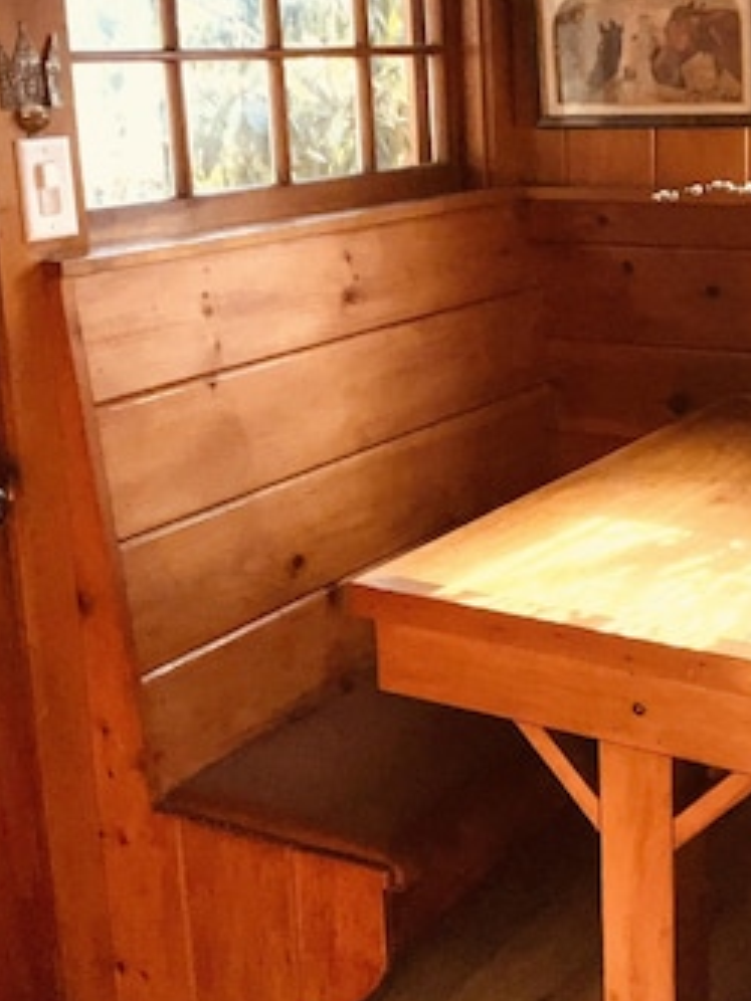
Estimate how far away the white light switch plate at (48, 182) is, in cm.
203.9
